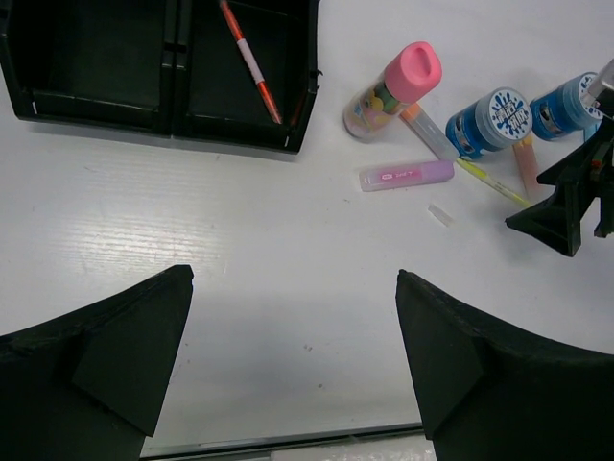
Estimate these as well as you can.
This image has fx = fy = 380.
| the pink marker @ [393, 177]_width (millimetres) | 26 |
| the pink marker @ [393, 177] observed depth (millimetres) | 417 |
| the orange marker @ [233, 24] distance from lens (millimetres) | 386 |
